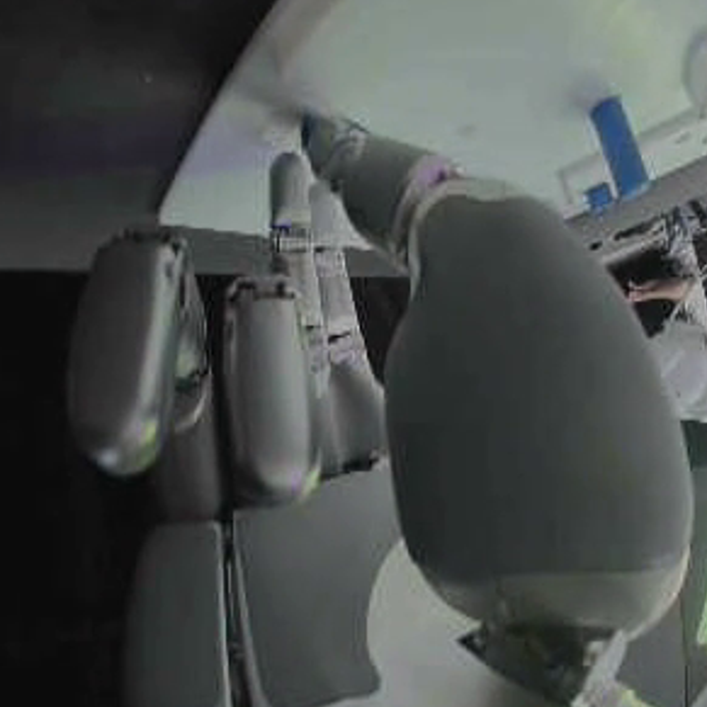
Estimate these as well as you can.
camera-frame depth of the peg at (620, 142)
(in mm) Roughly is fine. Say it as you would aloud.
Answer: ninety-eight millimetres
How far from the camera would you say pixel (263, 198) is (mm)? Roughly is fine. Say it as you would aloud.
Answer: one hundred sixty-two millimetres
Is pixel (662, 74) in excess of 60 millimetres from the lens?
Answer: yes
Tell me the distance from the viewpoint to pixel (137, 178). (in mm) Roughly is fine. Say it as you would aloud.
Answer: one hundred twenty-six millimetres
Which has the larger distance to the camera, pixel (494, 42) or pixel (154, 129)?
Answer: pixel (154, 129)
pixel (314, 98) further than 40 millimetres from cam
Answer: yes
